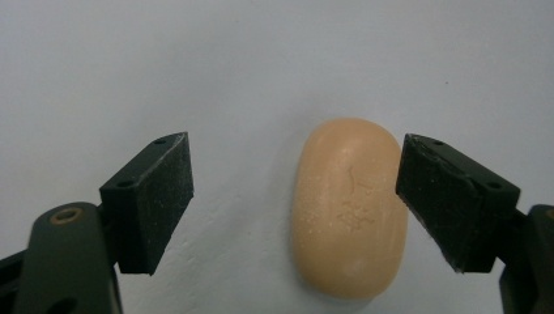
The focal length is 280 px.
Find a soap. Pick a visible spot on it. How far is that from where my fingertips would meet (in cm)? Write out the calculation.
Where the fingertips would meet: pixel (289, 144), depth: about 10.8 cm
Soap: pixel (350, 209), depth: about 13.8 cm
Ahead = object depth - fingertip depth = 13.8 - 10.8 = 3.0 cm
Right of the fingertips: about 3.1 cm
Down from the fingertips: about 3.0 cm
Distance = sqrt(ahead^2 + right^2 + down^2) = sqrt(3.0^2 + 3.1^2 + 3.0^2) = 5.3 cm
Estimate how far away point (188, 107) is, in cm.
17.5
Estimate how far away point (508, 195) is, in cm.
6.8
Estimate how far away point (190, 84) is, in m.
0.179
